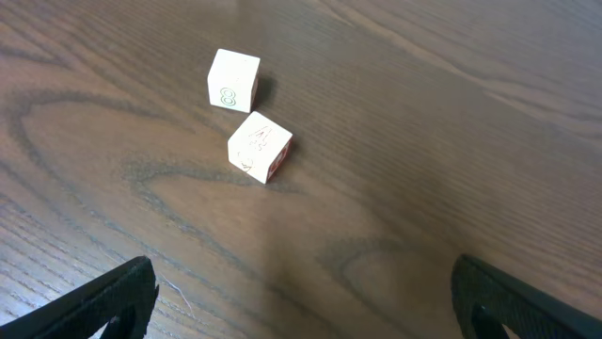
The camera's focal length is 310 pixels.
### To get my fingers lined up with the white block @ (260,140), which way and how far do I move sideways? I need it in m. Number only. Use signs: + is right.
-0.024

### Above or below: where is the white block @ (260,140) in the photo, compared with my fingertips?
above

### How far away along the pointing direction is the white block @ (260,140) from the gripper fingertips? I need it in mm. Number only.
105

